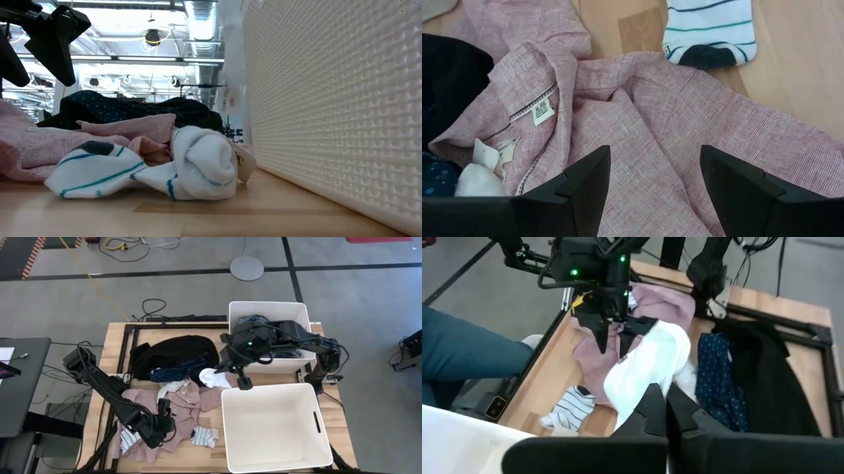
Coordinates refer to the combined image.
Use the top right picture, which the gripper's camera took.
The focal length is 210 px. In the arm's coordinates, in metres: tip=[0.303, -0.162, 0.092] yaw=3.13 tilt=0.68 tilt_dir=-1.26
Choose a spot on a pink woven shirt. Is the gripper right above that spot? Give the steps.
Pink woven shirt: pixel (639, 119)
Going straight down, the gripper lands at: (668, 166)
Offset right in the picture ≈ -0.020 m
Offset up in the picture ≈ 0.038 m
Picture right, in the arm's axes = (cos(yaw), sin(yaw)) = (cos(3.13), sin(3.13)) = (-1.000, 0.012)
Picture up, in the arm's axes = (-sin(yaw), cos(yaw)) = (-0.012, -1.000)
Move = offset right · picture right + offset up · picture up = -0.020 · (-1.000, 0.012) + 0.038 · (-0.012, -1.000) = (0.020, -0.038) m
Goal = tip + move = (0.303, -0.162) + (0.020, -0.038) = (0.323, -0.200) m
Length of the move = √(0.020² + (-0.038)²) = 0.043 m
Lined up (within 0.02 m)? 0.043 ≥ 0.02, so no
